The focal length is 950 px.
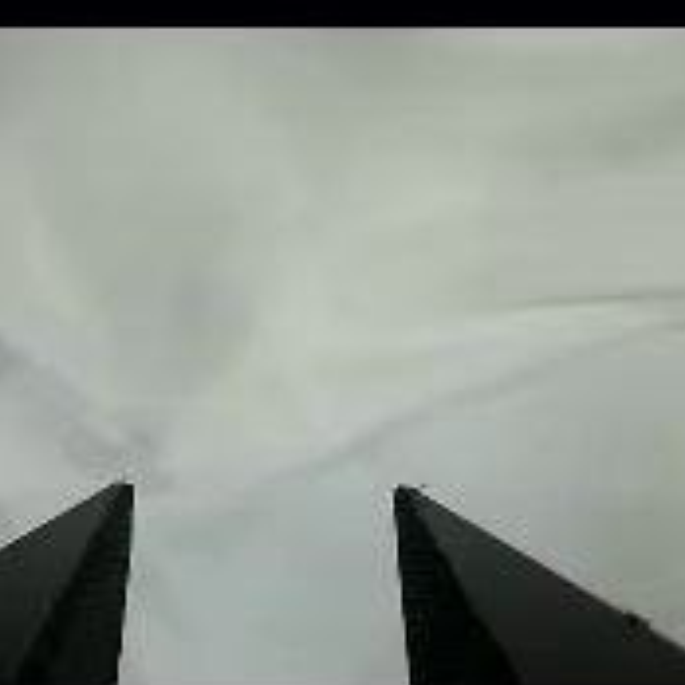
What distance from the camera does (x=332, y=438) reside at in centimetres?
23.7

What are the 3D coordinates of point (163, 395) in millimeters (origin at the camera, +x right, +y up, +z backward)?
(-42, -13, -222)

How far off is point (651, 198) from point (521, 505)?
0.297 feet

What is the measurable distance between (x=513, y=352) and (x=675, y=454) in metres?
0.060

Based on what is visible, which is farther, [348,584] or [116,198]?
[348,584]

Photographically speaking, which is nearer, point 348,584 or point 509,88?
point 509,88

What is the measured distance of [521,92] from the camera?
0.635 ft

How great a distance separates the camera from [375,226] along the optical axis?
0.206 meters

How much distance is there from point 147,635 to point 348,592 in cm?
5.9

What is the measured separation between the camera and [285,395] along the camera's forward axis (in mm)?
227

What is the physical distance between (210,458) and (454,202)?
0.087m

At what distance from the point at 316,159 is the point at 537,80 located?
46 millimetres

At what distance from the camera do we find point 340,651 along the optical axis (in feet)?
0.922

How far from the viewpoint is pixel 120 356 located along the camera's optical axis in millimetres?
214

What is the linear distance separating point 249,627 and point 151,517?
0.170 ft

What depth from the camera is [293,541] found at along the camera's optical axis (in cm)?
25.4

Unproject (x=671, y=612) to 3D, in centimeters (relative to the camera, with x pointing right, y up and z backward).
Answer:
(9.9, -8.2, -29.0)

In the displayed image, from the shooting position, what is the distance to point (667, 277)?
8.81 inches

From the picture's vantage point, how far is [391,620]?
0.276 meters

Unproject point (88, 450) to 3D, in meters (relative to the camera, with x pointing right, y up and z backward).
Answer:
(-0.062, -0.027, -0.228)
